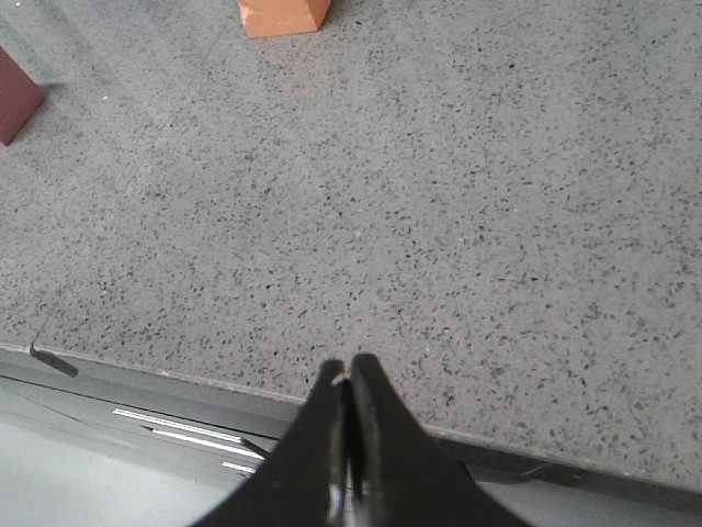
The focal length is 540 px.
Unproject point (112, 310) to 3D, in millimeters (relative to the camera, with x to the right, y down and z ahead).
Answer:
(-133, 34, 308)

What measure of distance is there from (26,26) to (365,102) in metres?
0.436

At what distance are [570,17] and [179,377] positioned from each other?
11.98 inches

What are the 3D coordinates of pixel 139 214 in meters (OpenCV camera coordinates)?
(-0.133, -0.023, 0.347)

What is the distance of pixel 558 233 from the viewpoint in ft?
0.820

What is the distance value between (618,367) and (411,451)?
0.164 metres

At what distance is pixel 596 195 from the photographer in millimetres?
255

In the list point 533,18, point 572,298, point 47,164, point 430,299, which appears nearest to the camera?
point 572,298

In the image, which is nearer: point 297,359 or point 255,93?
point 297,359

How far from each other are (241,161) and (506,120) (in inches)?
6.41

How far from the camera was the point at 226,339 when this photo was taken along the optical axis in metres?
0.273

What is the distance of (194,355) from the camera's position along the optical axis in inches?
10.78

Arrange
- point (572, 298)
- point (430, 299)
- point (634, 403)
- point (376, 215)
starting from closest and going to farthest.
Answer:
point (634, 403)
point (572, 298)
point (430, 299)
point (376, 215)

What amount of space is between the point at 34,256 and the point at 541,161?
317mm

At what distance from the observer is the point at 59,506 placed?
112.3 cm

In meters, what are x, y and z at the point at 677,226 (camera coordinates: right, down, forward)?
(0.142, -0.010, 0.235)

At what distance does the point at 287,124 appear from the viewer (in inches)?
13.92

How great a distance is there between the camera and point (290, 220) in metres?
0.306

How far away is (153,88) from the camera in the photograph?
42.7 cm

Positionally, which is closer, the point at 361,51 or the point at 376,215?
the point at 376,215

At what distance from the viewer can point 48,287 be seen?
335mm

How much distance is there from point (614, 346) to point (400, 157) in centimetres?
15.0

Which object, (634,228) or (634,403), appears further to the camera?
(634,228)
